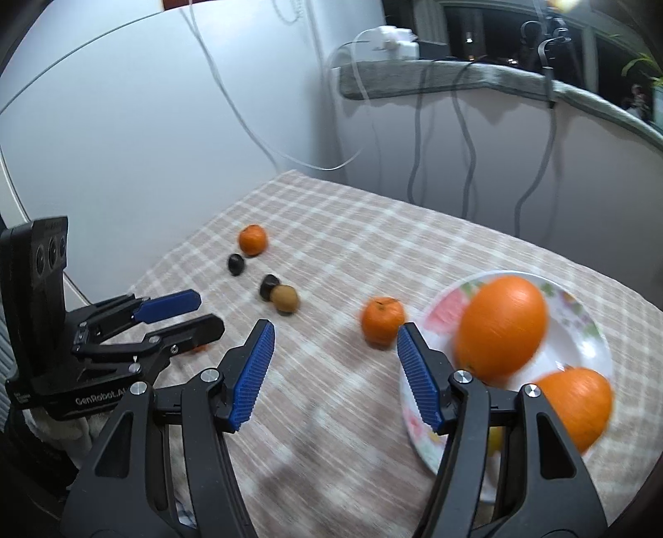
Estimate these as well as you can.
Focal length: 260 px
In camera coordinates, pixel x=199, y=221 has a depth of 40 cm.
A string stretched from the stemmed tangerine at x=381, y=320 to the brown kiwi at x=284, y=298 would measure 9 cm.
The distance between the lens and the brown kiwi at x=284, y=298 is 23 cm.
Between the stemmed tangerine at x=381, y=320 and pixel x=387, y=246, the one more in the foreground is the stemmed tangerine at x=381, y=320.
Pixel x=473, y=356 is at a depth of 13 cm.
